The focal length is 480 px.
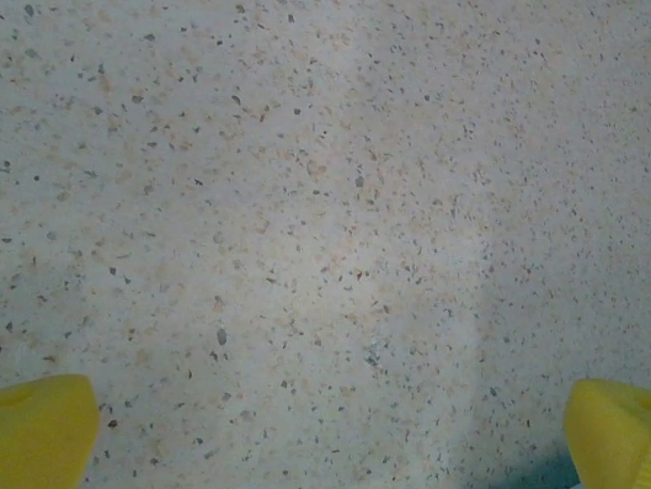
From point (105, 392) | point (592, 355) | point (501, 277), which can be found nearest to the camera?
point (105, 392)

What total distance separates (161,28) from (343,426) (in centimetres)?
16.1

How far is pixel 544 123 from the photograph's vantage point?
0.278m

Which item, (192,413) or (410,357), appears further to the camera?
(410,357)

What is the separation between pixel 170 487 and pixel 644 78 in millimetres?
405

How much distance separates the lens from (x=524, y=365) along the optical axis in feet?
0.794

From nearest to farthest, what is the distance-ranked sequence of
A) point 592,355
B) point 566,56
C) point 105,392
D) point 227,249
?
point 105,392
point 227,249
point 592,355
point 566,56

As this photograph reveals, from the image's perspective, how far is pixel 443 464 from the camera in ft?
0.679

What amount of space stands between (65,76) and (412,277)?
0.152 meters

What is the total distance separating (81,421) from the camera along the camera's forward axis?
0.090 metres

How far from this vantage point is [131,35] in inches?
6.30

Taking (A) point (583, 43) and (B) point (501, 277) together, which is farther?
(A) point (583, 43)

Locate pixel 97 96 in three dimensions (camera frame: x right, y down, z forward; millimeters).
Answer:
(-74, -48, 152)

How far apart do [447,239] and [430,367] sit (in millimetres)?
59

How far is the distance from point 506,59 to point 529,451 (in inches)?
8.18

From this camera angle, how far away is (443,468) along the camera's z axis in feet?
0.678

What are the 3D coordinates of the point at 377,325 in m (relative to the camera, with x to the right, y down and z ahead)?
(0.021, 0.033, 0.198)

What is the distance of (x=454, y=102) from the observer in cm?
24.0

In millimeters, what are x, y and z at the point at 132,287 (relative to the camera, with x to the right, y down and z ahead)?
(-61, 14, 151)

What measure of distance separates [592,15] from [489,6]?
11.4 centimetres

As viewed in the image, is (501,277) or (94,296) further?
(501,277)

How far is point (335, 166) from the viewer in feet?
0.647

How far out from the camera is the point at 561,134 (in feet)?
0.938
